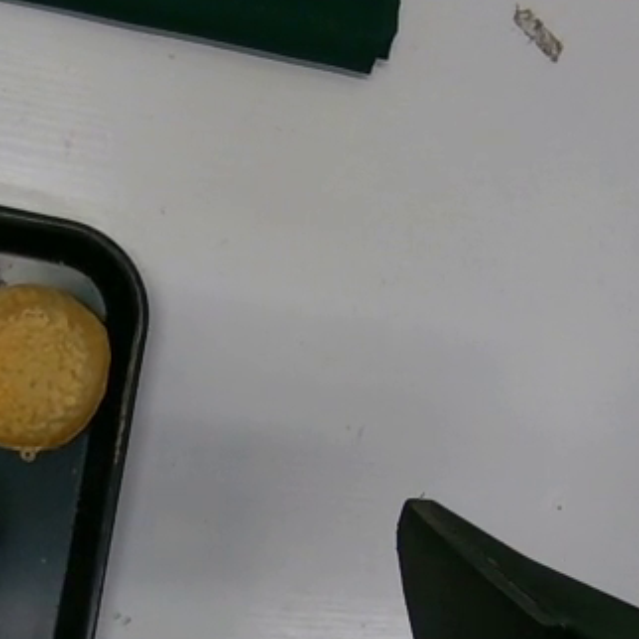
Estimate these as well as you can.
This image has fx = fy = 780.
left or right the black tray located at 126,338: Left.
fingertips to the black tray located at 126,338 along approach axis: 15 cm.
